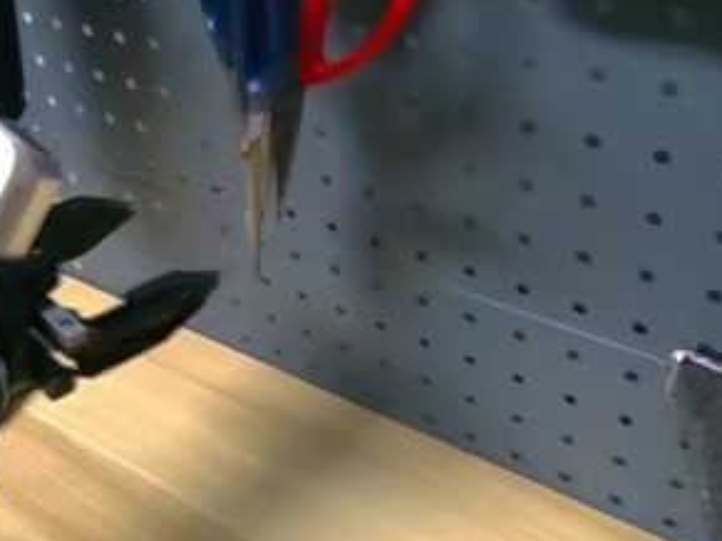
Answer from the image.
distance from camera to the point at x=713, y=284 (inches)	15
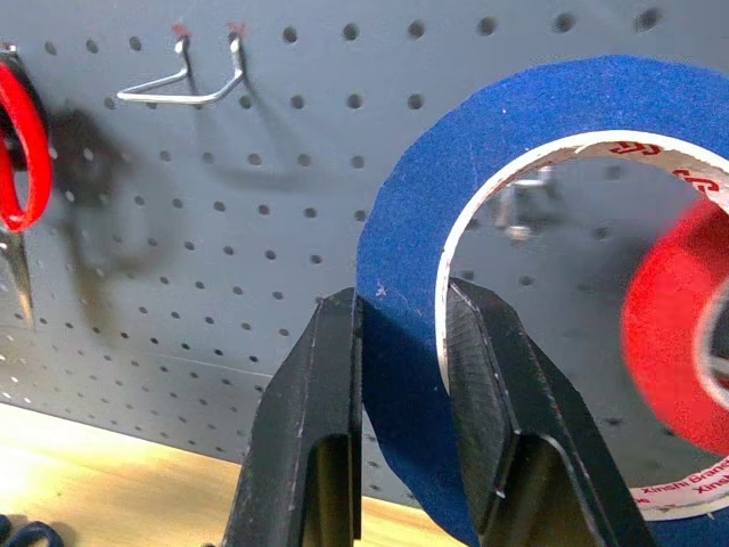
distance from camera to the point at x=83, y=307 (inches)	12
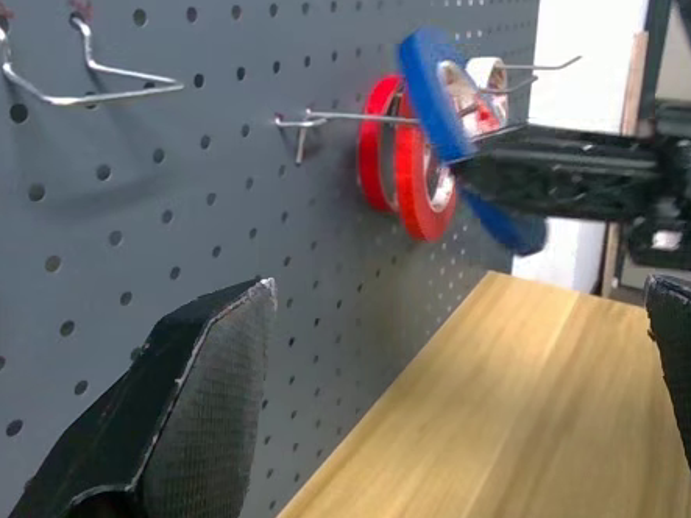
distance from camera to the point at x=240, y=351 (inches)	4
